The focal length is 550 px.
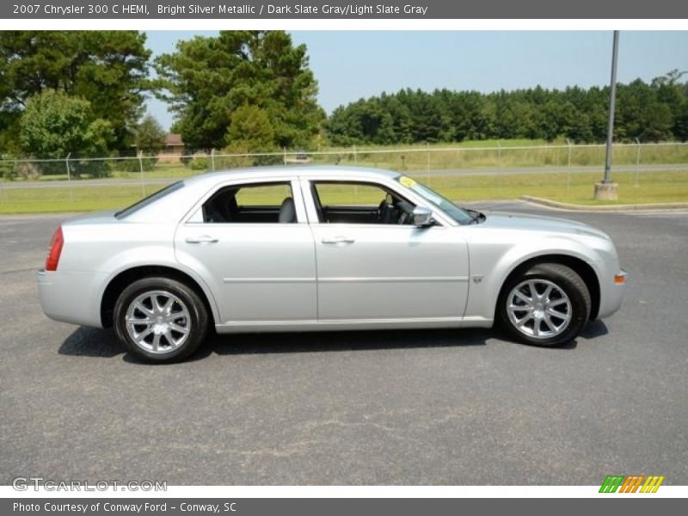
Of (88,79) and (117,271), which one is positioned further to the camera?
(88,79)

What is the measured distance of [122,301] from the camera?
441cm

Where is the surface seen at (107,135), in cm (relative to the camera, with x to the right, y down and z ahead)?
(-2136, -1109, 4984)

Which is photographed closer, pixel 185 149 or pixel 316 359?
pixel 316 359

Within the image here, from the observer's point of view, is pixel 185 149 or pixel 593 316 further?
pixel 185 149

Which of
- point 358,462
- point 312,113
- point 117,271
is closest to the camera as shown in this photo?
point 358,462

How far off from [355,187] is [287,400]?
1793cm

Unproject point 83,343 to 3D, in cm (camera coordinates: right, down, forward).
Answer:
(-238, 78, 504)

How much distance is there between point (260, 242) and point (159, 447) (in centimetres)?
176

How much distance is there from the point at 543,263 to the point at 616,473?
210 centimetres

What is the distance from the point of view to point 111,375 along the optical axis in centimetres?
430

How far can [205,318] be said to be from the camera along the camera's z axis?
4469 millimetres

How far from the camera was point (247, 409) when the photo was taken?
144 inches

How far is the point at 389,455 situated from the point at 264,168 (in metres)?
2.81

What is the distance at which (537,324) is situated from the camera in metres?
4.68

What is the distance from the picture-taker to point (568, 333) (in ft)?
15.2

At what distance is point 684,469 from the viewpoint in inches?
114

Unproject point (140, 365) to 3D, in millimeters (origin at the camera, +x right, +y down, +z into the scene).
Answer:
(-1657, 879, 4488)

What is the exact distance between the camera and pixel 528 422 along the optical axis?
341 cm

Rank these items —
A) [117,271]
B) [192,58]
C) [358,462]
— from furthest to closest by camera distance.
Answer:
[192,58]
[117,271]
[358,462]

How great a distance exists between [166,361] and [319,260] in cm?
150

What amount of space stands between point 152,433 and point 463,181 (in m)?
25.5

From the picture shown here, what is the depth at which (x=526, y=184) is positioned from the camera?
85.6ft
